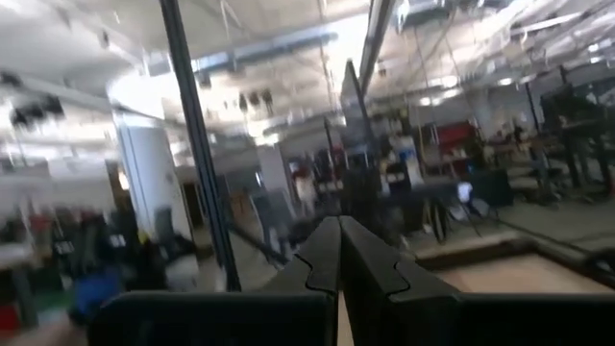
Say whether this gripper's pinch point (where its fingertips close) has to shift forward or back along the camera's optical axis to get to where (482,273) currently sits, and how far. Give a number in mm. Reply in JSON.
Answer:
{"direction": "forward", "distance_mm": 549}

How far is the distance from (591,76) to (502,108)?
1061mm

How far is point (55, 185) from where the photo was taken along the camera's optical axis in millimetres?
3667

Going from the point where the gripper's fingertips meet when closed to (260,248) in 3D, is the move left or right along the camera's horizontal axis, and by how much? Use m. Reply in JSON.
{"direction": "left", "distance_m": 0.132}

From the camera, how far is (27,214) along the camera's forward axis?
343.6 cm

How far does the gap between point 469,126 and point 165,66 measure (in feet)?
13.033

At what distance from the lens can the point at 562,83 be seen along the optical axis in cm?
405.5

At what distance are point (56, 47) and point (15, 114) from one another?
0.935 m

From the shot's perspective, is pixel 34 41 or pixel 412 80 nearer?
pixel 34 41

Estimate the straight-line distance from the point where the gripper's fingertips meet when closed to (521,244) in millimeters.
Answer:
808

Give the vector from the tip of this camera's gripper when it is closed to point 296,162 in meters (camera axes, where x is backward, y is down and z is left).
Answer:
(-4.099, -0.183, 0.175)

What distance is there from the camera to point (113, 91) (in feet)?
12.066

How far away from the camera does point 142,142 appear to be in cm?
383.3

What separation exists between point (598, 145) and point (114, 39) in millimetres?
5797

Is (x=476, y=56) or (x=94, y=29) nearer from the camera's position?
(x=94, y=29)

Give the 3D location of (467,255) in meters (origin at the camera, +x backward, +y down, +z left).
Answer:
(-0.754, 0.194, -0.386)

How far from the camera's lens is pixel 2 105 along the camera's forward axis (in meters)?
3.152

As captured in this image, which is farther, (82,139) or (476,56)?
(476,56)

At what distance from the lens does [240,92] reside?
425.0 centimetres

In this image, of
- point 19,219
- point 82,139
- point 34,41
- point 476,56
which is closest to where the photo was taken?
point 34,41

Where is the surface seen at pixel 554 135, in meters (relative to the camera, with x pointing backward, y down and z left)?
(-4.091, -0.531, -3.261)

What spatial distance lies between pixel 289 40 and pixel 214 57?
937mm

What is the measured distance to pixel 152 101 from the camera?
12.670 ft

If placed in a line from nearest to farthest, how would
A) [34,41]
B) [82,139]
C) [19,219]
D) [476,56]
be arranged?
[34,41] → [19,219] → [82,139] → [476,56]

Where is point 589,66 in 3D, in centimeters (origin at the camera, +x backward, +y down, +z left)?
(-394.6, -138.2, -358.2)

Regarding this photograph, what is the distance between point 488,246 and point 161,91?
4.030 metres

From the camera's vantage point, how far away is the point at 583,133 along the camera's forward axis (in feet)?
13.026
